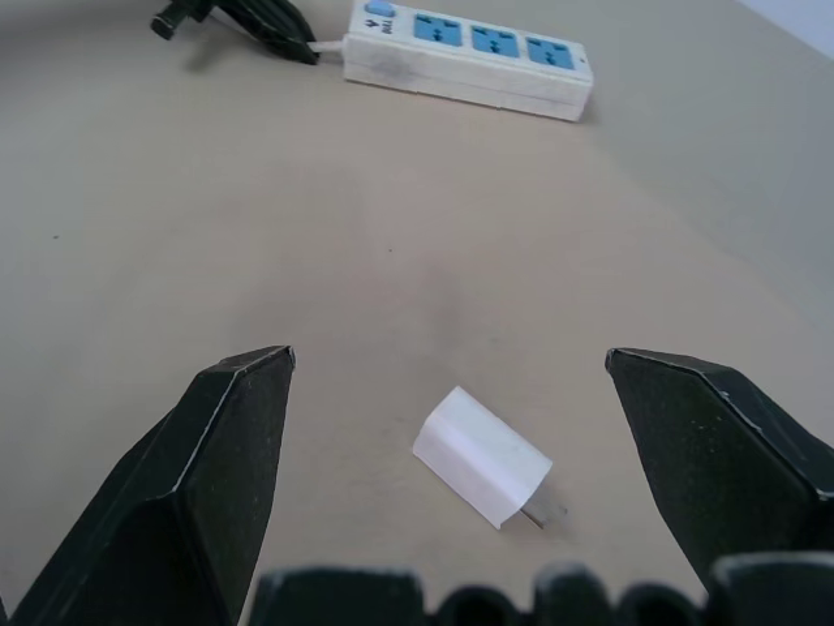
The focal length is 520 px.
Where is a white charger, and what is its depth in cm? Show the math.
Position in the image: (484, 457)
Edges: (465, 501), (521, 435)
Size in the image = √((521 - 465)² + (501 - 435)²) = 87 px
Physical size ≈ 3.5 cm
Depth = focal length · physical size / size in the image = 520 · 3.5 / 87 = 20.9 cm
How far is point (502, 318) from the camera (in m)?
0.266
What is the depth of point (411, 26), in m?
0.349
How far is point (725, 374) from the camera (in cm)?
7.3
